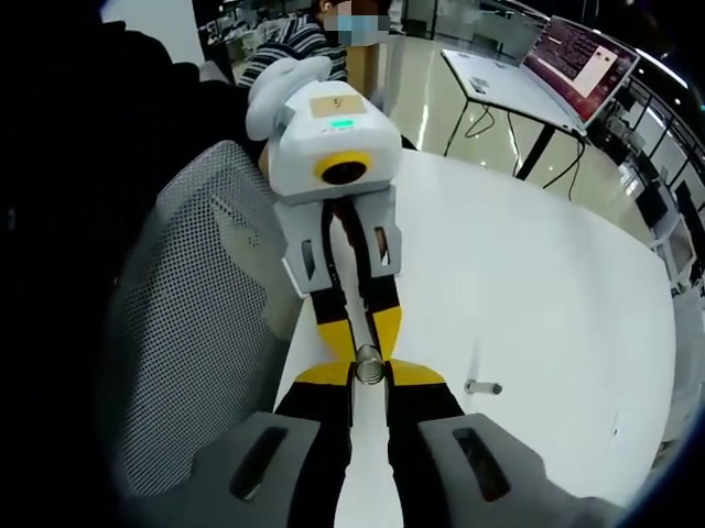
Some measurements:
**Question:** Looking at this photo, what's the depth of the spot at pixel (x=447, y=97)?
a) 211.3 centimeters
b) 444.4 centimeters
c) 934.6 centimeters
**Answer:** a) 211.3 centimeters

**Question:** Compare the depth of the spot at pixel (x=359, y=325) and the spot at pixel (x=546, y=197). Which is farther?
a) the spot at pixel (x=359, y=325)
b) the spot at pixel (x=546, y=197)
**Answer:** b) the spot at pixel (x=546, y=197)

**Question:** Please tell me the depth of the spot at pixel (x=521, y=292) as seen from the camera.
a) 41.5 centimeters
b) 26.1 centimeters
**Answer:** b) 26.1 centimeters

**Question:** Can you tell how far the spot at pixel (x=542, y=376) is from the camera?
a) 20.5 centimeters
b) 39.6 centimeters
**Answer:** a) 20.5 centimeters

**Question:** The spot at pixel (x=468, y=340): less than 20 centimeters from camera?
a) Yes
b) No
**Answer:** b) No

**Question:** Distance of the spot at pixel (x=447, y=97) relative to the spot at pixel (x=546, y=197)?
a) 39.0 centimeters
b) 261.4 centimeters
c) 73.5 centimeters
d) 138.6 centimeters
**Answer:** b) 261.4 centimeters

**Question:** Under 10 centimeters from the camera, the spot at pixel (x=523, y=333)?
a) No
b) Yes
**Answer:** a) No

